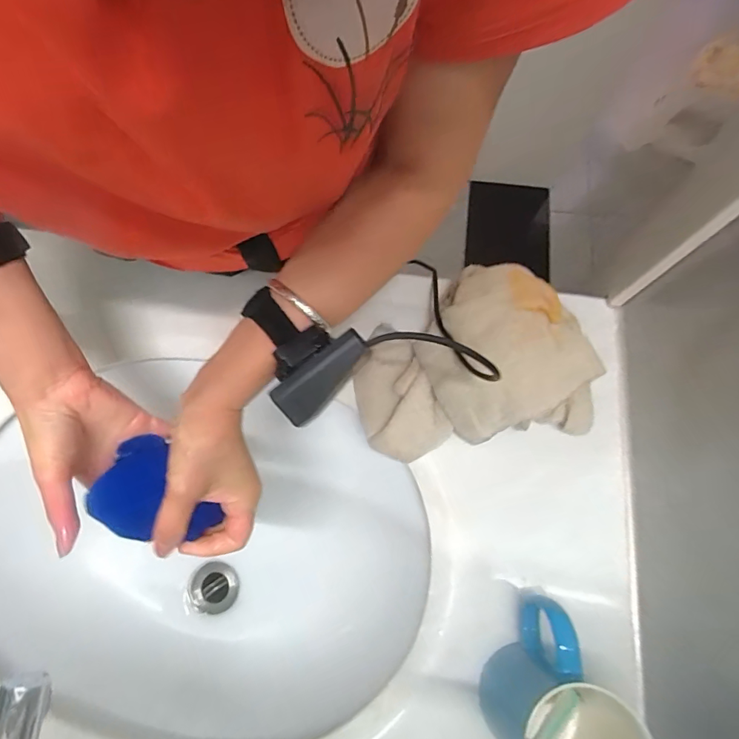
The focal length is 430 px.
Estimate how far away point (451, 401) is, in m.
0.357
